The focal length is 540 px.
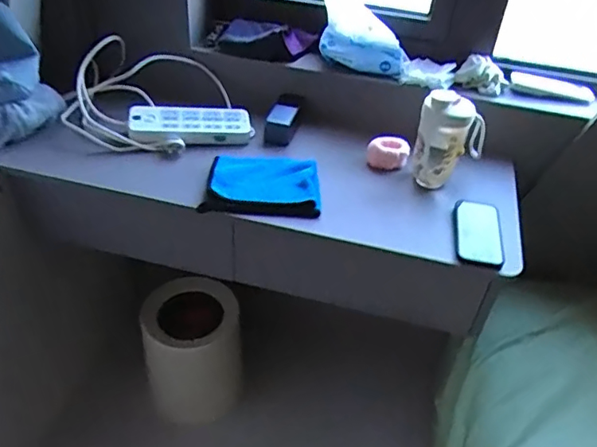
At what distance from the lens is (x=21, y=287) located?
1061 mm

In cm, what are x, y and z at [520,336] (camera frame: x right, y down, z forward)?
(42.1, 21.5, 102.9)

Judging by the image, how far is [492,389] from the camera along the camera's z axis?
973 millimetres

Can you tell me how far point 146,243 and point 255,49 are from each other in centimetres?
44.0

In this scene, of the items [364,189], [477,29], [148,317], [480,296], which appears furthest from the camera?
[148,317]

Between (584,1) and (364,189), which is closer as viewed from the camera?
(364,189)

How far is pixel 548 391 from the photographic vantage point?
94.0 centimetres

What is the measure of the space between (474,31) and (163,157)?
660mm

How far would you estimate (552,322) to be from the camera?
3.411ft

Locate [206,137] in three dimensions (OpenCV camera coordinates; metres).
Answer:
(-0.170, -0.160, 1.005)

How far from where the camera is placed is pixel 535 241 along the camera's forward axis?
111.2 cm

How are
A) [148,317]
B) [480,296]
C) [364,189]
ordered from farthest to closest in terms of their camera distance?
[148,317] > [364,189] > [480,296]

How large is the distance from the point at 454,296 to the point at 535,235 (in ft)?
1.08

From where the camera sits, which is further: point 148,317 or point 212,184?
point 148,317

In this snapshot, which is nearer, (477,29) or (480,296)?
(480,296)

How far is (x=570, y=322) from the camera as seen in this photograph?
3.423 feet

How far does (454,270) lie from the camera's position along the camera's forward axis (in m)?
0.86

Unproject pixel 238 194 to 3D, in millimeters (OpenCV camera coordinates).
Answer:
(-100, -48, 898)

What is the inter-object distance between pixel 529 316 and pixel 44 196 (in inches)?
36.18

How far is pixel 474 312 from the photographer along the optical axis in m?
0.91

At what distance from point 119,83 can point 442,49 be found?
0.64 meters

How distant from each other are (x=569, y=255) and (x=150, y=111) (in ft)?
2.84

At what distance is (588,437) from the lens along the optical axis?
2.830 ft
